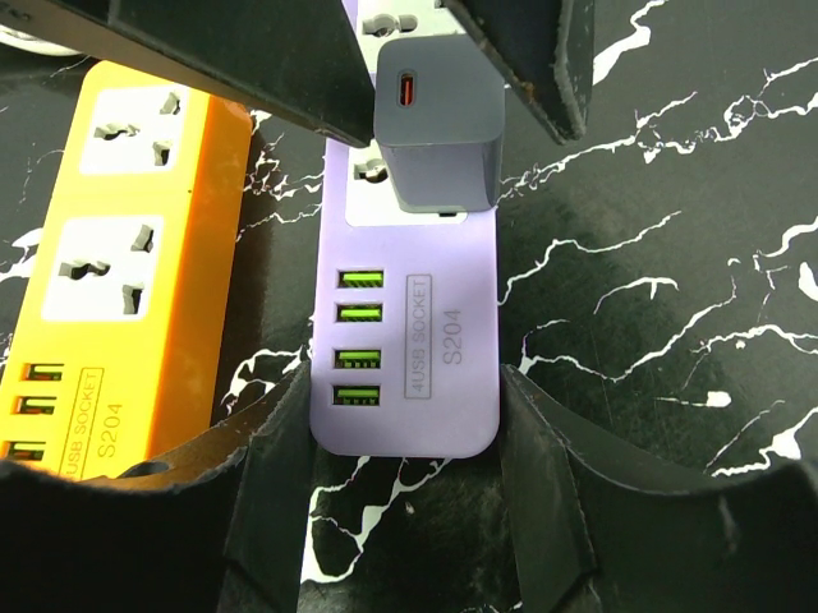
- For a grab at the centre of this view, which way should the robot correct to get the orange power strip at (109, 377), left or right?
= left
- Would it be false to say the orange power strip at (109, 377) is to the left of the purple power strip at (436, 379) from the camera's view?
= no
